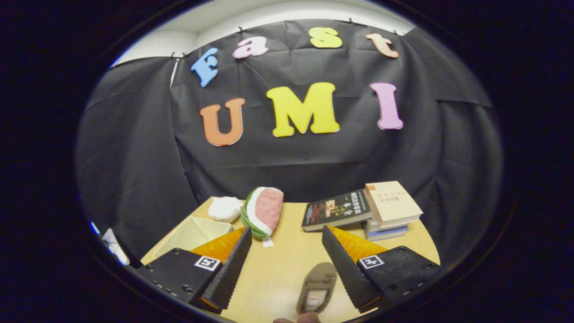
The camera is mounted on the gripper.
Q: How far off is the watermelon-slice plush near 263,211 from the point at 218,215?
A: Around 0.220 metres.
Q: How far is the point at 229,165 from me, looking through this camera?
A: Around 0.856 metres.
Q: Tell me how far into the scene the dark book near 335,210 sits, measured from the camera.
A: Around 0.508 metres.
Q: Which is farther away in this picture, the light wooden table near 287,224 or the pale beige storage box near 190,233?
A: The light wooden table.
